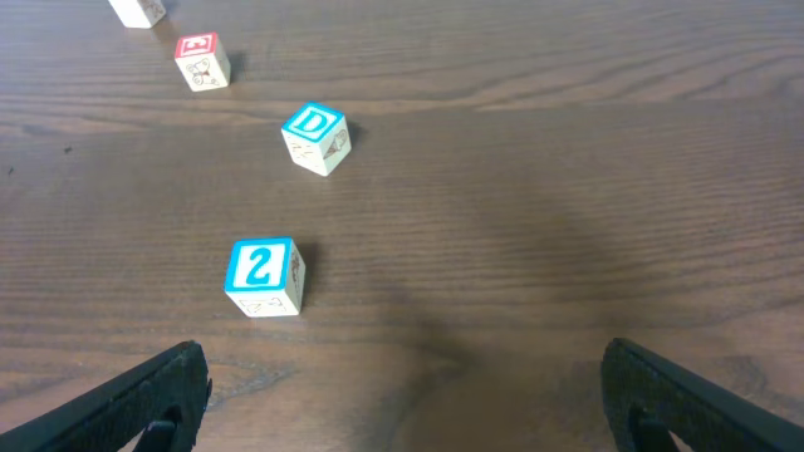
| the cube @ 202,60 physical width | 3.6 cm |
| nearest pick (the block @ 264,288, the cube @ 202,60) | The block |
